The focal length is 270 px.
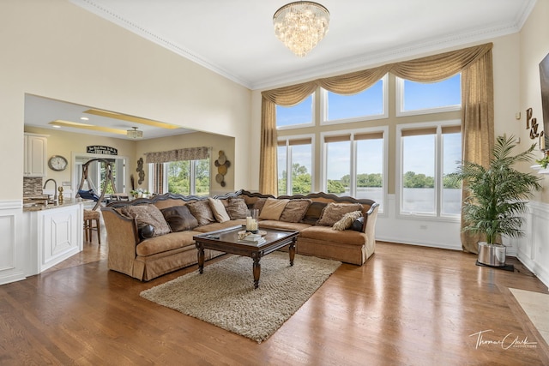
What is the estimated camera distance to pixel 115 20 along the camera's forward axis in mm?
4004

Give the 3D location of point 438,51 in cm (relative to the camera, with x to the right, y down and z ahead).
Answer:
(292, -233, 482)

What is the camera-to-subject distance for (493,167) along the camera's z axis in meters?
3.82

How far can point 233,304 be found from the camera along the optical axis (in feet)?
8.59

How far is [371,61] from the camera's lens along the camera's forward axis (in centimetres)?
537

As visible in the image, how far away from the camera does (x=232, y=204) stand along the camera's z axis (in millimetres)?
5445

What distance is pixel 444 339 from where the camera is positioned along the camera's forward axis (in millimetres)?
2094

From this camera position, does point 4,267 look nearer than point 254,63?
Yes

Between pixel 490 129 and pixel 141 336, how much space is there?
18.0ft

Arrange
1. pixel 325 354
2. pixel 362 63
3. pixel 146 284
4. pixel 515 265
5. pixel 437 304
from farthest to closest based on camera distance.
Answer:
pixel 362 63, pixel 515 265, pixel 146 284, pixel 437 304, pixel 325 354

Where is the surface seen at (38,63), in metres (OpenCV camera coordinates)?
(-2.86, -1.44, 3.28)

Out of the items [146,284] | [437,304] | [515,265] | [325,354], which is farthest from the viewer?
[515,265]

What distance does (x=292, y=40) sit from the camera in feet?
11.5

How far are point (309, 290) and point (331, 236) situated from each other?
4.07ft

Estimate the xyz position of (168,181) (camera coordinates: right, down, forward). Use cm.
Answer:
(-349, -6, 896)

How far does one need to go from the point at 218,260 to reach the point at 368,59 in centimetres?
468

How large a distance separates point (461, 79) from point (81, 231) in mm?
6961

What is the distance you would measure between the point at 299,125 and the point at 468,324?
4.87 meters

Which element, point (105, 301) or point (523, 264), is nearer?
point (105, 301)

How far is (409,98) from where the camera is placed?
5.23 m

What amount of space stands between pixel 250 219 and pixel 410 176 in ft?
11.4

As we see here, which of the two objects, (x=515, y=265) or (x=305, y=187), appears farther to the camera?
(x=305, y=187)

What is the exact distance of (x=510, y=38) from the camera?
170 inches
